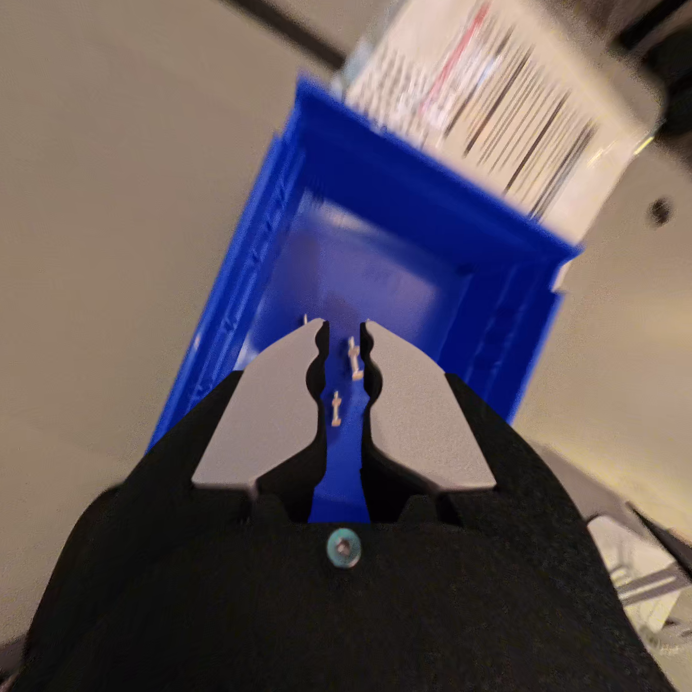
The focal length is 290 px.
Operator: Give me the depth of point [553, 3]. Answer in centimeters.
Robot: Roughly 28.9 cm from the viewpoint.
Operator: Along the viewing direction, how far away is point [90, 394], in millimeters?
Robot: Its depth is about 241 mm.
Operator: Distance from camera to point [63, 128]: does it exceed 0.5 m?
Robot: No
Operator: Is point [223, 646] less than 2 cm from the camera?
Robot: No
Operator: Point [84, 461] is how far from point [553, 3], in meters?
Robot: I'd say 0.612 m.
